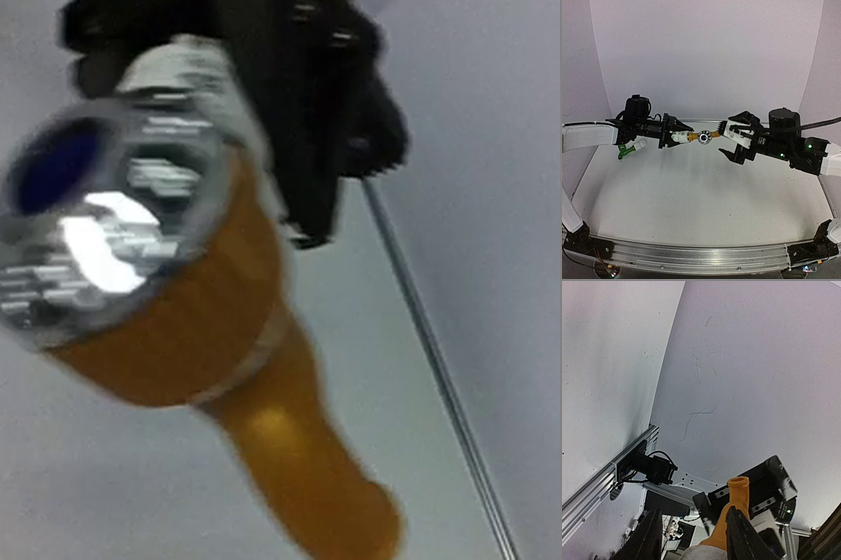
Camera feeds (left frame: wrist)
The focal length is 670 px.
**Question:** the surface at (353, 280) further than 90 cm from cam
True or false?
**Answer:** False.

**Question:** At what distance from the camera does the surface at (439, 178) appear?
**Answer:** Around 73.1 cm.

**Question:** Can you tell how far the surface at (430, 260) is from the camera?
**Answer:** Around 73.2 cm.

**Question:** What's the straight distance from the surface at (498, 124) over to the surface at (476, 307)?
**Answer:** Around 19.9 cm.

**Question:** Say the depth of the surface at (498, 124).
**Answer:** Around 67.8 cm.

**Question:** How far is the surface at (476, 307) from where the picture was taken?
**Answer:** Around 67.8 cm.

**Question:** In three-dimensional space, how far apart are the surface at (20, 504) and the surface at (439, 178)?
**Answer:** Around 55.6 cm.

